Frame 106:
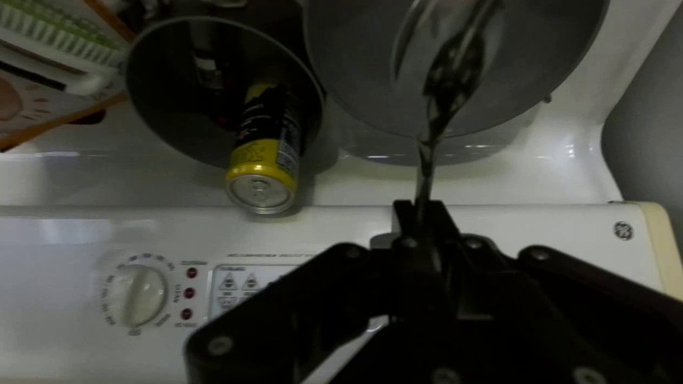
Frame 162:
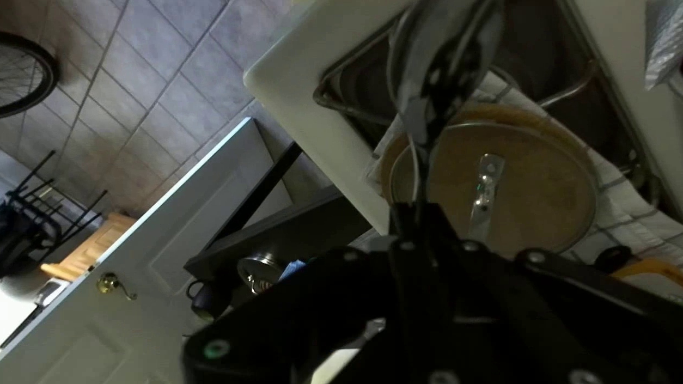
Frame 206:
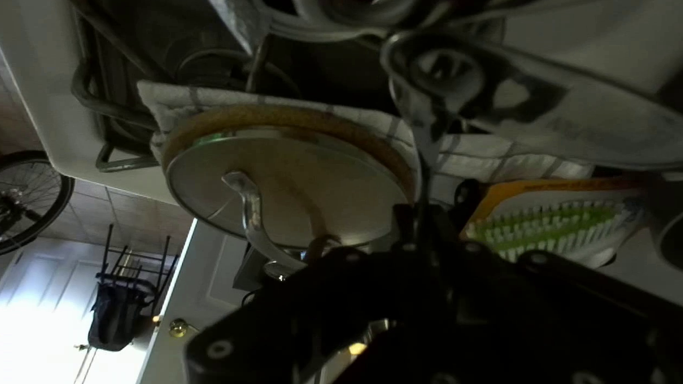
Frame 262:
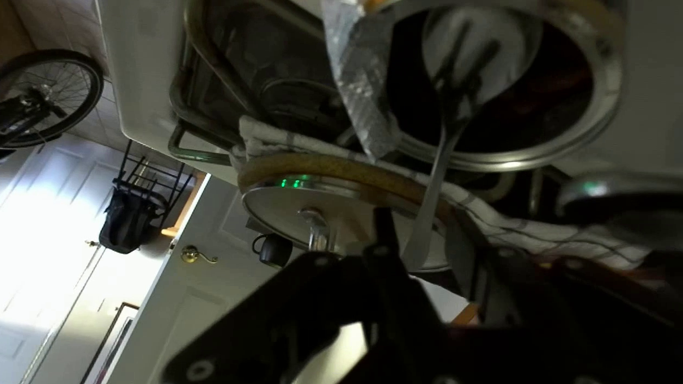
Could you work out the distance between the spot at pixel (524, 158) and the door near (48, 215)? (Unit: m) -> 3.766 m
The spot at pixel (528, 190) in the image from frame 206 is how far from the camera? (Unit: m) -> 0.250 m
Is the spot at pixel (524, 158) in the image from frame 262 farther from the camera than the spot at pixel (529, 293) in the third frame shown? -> Yep
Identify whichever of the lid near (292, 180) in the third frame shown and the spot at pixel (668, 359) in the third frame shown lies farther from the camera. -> The lid near (292, 180) in the third frame shown
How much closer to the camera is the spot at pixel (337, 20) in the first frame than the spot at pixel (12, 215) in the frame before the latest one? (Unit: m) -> 1.858 m
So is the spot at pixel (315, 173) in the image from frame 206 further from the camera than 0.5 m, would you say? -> Nope
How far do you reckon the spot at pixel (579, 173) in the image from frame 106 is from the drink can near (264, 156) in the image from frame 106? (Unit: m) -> 0.354 m
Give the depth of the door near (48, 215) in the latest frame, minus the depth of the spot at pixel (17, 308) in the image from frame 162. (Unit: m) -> 0.477 m
